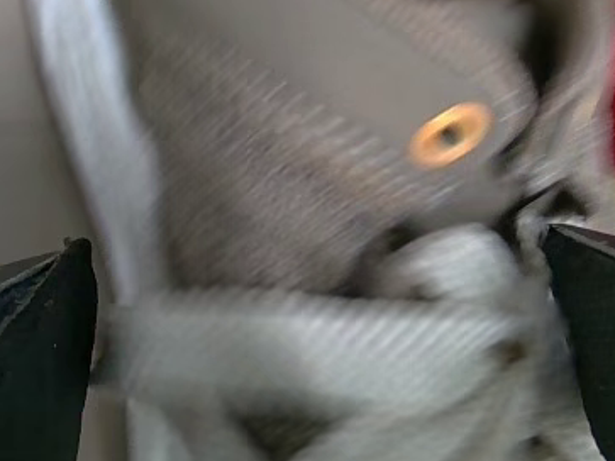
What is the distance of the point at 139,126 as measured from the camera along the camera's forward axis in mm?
103

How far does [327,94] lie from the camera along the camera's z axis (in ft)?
0.27

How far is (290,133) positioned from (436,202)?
0.02 meters

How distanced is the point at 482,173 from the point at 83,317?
0.06m

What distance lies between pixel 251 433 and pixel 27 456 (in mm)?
27

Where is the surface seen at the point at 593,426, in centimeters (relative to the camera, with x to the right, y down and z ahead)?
(3.7, 2.5, 8.9)

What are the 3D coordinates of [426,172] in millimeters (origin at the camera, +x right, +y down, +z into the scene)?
(15, -8, 87)

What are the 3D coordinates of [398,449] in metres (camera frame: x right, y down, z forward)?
(0.011, 0.026, 0.080)

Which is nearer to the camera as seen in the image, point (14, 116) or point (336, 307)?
point (336, 307)

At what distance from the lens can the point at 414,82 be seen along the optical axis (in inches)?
3.20

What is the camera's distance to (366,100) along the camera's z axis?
82 mm

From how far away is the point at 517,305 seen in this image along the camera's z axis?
0.09 metres

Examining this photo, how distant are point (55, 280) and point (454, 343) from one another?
5.1 centimetres

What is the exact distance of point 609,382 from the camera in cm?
8.6

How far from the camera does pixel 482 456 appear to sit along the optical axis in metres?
0.08

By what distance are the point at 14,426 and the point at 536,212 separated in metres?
0.08

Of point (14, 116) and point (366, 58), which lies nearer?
point (366, 58)

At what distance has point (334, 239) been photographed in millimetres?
87

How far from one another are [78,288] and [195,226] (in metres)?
0.02

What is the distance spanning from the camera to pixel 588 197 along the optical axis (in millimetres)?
111
